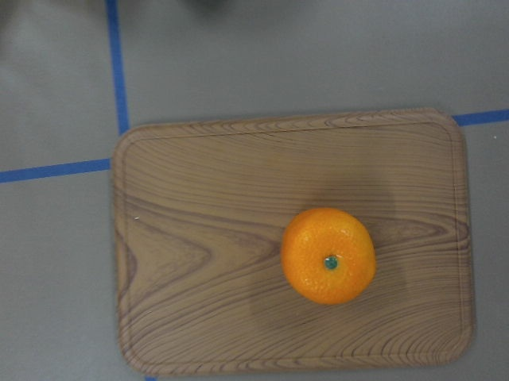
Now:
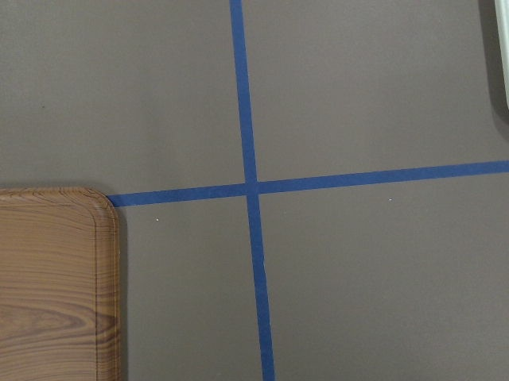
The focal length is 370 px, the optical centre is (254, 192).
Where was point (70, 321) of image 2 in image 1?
[433, 230]
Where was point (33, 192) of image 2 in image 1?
[391, 112]
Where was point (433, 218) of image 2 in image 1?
out of view
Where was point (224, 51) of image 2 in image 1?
out of view
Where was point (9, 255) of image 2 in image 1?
[373, 170]
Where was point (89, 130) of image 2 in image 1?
[429, 55]
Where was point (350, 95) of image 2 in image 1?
out of view
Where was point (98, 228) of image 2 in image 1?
[453, 143]
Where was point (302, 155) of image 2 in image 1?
out of view
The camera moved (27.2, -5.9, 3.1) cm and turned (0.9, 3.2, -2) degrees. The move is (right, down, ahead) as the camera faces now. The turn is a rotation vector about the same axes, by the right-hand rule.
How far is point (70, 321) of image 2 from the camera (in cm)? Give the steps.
Same point in image 1: (433, 230)
Lens distortion: small
Corrected for the turn = (433, 230) rotated by (-0.9, -3.2, 2) degrees = (407, 241)
Disparity in x = 407 - 70 = 337 px
Pixels from centre = 407 - 254 = 153 px
Depth = (focal length × move right - pixels from centre × move ahead) / disparity = (370 × 27.2 - 153 × 3.1) / 337 = (10064 - 474.3) / 337 = 9589.7 / 337 = 28.5 cm
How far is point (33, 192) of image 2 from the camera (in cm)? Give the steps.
Same point in image 1: (391, 112)
Lens distortion: small
Corrected for the turn = (391, 112) rotated by (-0.9, -3.2, 2) degrees = (370, 124)
Disparity in x = 370 - 33 = 337 px
Pixels from centre = 370 - 254 = 116 px
Depth = (focal length × move right - pixels from centre × move ahead) / disparity = (370 × 27.2 - 116 × 3.1) / 337 = (10064 - 359.6) / 337 = 9704.4 / 337 = 28.8 cm
